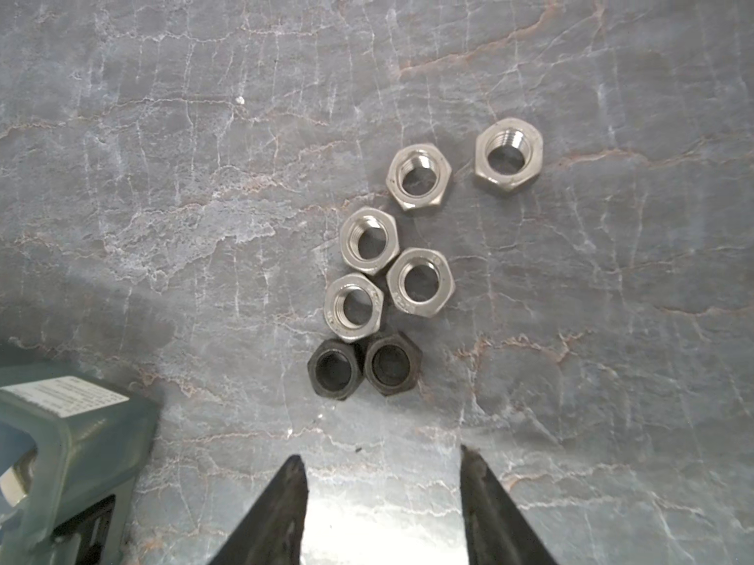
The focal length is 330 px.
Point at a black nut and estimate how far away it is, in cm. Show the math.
Location: (393, 356)
Opposite edges: (389, 395), (396, 332)
Size in pixels = √((396 - 389)² + (395 - 332)²) = 63 px
Actual size ≈ 2.3 cm
Depth = focal length × actual size / size in pixels = 330 × 2.3 / 63 = 12.0 cm
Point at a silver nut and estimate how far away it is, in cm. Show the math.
Location: (414, 257)
Opposite edges: (411, 248), (430, 316)
Size in pixels = √((430 - 411)² + (316 - 248)²) = 71 px
Actual size ≈ 2.5 cm
Depth = focal length × actual size / size in pixels = 330 × 2.5 / 71 = 11.6 cm
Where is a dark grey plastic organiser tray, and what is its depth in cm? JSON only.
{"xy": [41, 531], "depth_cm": 11.4}
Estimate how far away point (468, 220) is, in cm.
13.5
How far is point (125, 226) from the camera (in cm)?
17.1
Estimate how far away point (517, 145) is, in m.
0.126
